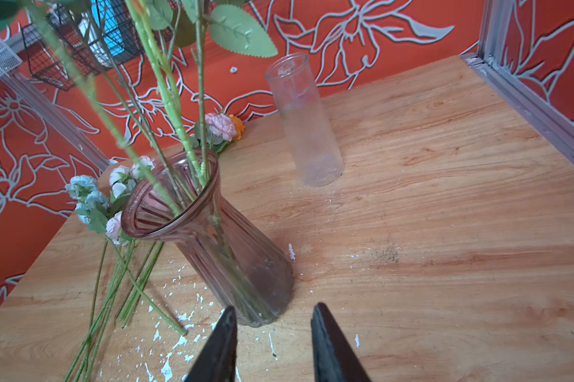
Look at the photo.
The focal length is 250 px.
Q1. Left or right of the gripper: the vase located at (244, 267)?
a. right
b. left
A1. b.

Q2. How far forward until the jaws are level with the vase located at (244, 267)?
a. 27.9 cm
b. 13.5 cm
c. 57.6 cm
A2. b.

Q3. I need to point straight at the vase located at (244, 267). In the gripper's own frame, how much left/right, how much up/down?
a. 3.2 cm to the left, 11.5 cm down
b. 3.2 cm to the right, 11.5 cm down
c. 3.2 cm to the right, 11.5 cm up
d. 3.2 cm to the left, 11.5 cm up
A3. a.

